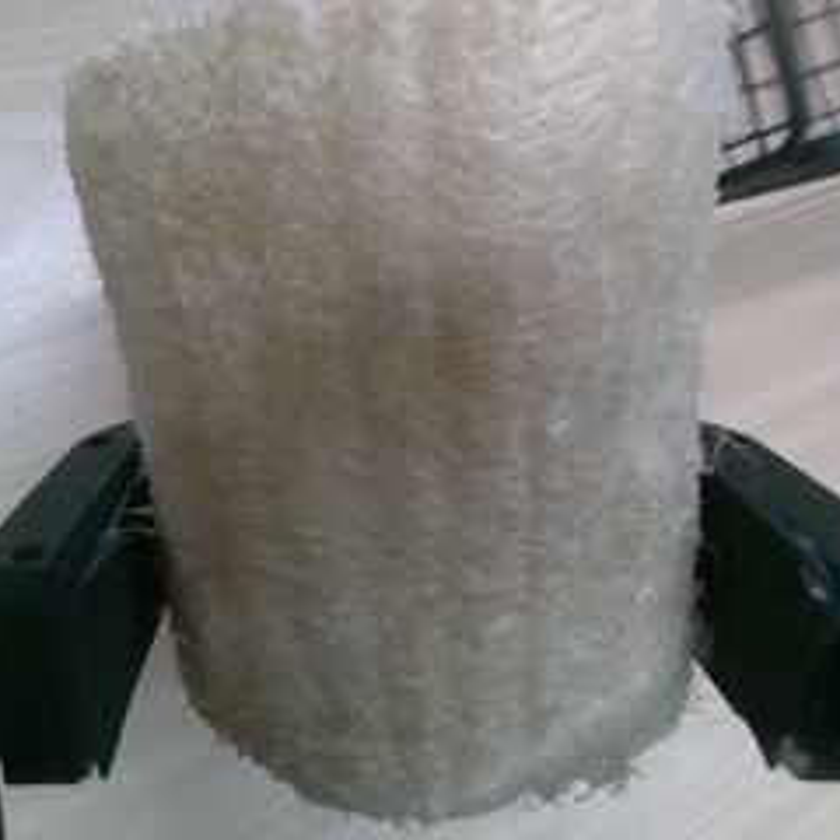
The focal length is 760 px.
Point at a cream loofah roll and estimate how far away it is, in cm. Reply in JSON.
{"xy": [400, 383], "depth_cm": 5.1}
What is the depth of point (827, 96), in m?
0.21
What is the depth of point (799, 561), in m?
0.07
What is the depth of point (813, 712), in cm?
6.8
